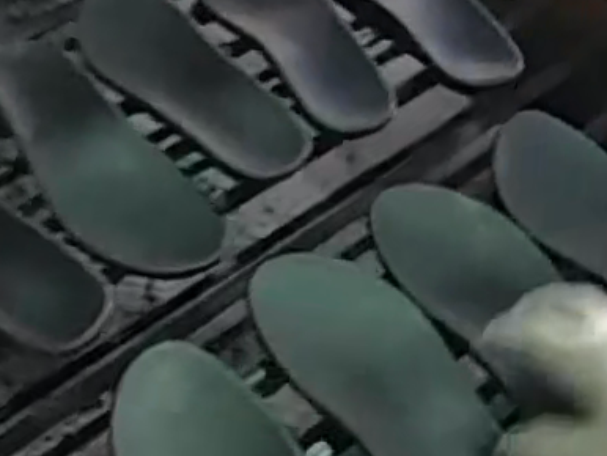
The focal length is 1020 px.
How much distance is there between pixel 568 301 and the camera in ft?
1.847

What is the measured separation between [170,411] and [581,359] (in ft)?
0.820

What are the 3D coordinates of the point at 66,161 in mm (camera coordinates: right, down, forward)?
(-178, -50, 763)

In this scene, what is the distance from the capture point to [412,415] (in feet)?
2.116

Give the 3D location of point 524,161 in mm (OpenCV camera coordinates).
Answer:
(157, -48, 732)

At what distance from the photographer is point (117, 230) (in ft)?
2.512

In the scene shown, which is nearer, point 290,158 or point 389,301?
point 389,301

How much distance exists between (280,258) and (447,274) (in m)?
0.111

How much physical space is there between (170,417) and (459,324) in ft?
0.629

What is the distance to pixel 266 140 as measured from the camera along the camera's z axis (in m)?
0.775

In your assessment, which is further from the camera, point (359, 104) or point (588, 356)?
point (359, 104)

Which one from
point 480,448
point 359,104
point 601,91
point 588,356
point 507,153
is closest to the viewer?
point 588,356

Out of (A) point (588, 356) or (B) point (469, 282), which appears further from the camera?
(B) point (469, 282)

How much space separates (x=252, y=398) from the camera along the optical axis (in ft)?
2.164

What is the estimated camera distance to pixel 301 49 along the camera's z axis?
2.800 ft

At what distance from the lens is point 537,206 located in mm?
715

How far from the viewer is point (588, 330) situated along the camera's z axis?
529 mm

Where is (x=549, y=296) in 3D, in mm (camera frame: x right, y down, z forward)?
(135, 37, 570)

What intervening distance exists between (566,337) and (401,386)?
0.155 metres

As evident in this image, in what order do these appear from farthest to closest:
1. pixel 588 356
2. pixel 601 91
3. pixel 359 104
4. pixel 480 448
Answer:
pixel 601 91
pixel 359 104
pixel 480 448
pixel 588 356

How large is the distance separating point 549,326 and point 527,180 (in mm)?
205

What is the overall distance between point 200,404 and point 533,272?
23.6cm

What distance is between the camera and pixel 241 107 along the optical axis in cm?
77.4
